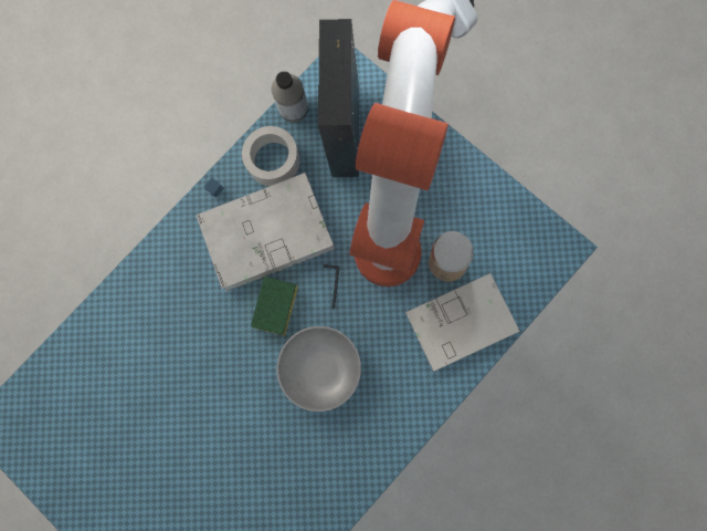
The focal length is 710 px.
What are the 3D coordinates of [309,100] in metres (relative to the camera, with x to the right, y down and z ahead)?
(-0.088, -0.335, 1.447)

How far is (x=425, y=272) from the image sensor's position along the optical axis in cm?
136.9

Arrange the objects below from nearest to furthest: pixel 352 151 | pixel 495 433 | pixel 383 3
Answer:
pixel 352 151, pixel 495 433, pixel 383 3

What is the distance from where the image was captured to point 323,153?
142.4 cm

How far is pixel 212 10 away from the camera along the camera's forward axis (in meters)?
2.214

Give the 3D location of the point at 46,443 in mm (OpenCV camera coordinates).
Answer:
(-579, 335, 1348)

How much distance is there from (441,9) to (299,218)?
454 millimetres

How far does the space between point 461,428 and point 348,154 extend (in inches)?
38.26

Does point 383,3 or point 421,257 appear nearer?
point 421,257

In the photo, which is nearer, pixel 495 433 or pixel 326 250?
pixel 326 250

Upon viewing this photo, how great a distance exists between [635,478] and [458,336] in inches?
35.57

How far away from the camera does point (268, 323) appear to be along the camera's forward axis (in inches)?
52.65

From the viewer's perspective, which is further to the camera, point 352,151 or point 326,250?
point 326,250

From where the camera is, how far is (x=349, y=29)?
1.175 meters

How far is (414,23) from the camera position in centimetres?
114.3

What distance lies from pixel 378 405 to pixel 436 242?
32.3 centimetres

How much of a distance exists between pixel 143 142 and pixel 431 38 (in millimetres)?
1260

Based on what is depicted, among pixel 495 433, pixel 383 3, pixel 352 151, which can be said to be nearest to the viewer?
pixel 352 151

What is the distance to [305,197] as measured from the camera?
1.372m

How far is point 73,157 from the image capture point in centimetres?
214.9

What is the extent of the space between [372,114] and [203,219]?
531mm

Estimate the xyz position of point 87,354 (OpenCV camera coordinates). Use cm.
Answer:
(-51.2, 17.1, 137.5)

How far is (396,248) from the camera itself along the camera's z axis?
46.78 inches
